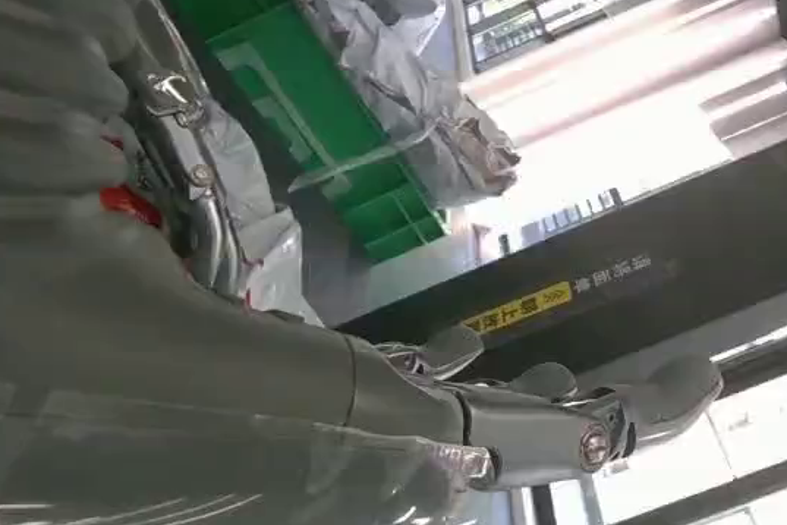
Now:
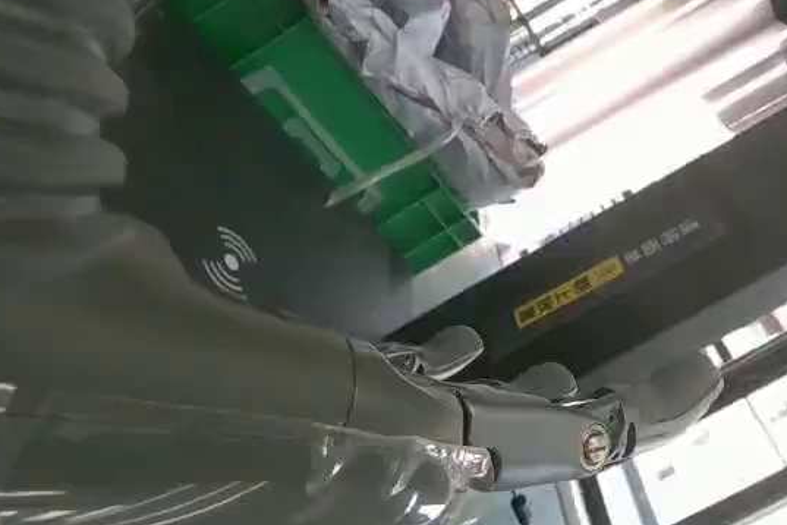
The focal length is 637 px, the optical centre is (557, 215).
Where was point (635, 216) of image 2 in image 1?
[595, 241]
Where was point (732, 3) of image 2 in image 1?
[740, 15]
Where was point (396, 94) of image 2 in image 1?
[372, 88]
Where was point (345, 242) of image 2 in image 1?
[304, 229]
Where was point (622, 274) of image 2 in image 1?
[569, 301]
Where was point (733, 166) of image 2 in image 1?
[694, 206]
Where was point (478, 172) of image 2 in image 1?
[447, 175]
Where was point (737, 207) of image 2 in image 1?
[691, 249]
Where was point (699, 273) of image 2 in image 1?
[644, 311]
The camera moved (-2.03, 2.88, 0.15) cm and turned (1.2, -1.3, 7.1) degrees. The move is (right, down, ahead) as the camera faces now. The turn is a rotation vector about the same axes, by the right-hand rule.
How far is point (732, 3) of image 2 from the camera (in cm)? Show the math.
In image 1: (740, 15)
Lens distortion: small
Without the rotation = (740, 15) rotated by (-1.2, 1.3, -7.1) degrees = (729, 6)
Disparity in x = 729 - 732 = -3 px, too small to triangulate
Estimated depth: about 477.4 cm
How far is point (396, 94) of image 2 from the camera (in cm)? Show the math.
In image 1: (372, 88)
Lens distortion: small
Without the rotation = (372, 88) rotated by (-1.2, 1.3, -7.1) degrees = (375, 125)
Disparity in y = 125 - 94 = 31 px
Pixels from centre = 125 - 215 = -90 px
Depth = (focal length * move down - pixels from centre * move ahead) / disparity = (637 * 2.88 - (-90) * 0.15) / 31 = (1834.56 - (-13.5)) / 31 = 1848.06 / 31 = 59.6 cm
